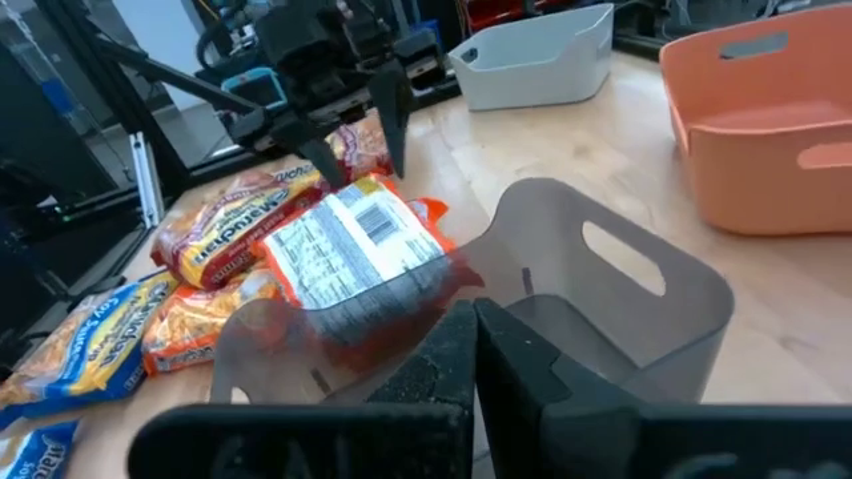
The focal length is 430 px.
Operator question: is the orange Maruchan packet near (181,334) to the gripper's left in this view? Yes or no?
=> yes
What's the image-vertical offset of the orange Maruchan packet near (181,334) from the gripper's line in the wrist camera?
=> down 116 mm
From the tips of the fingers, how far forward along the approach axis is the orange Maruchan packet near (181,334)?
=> about 173 mm
